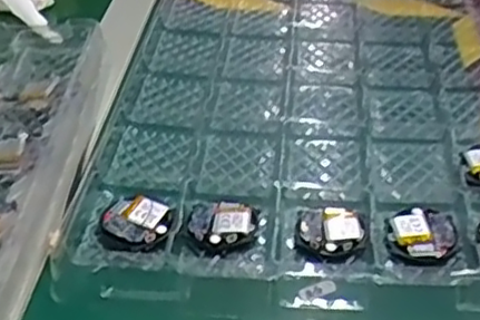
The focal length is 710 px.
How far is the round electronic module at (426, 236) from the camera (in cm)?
42.8
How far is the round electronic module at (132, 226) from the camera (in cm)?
42.5
